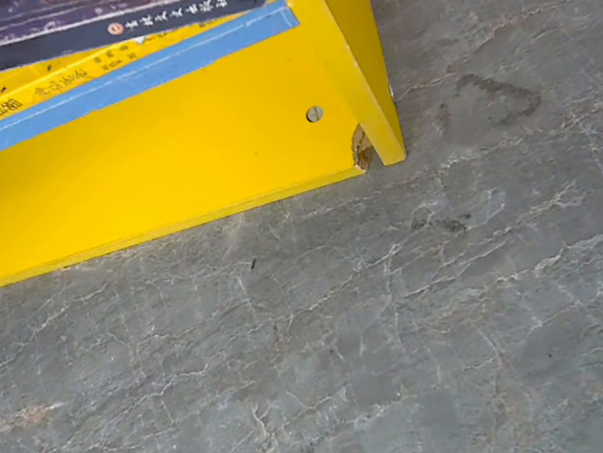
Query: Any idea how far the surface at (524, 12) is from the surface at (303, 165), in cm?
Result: 13.9 cm
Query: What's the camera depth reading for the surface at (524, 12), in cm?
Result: 32.8 cm
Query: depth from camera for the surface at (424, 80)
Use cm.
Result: 33.7 cm
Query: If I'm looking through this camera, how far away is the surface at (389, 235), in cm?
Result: 32.1 cm
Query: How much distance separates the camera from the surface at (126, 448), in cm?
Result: 34.2 cm
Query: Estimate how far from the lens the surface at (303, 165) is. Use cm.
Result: 33.7 cm
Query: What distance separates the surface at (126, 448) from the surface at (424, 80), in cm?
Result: 25.2 cm
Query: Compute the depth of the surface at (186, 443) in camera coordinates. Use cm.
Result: 33.0 cm
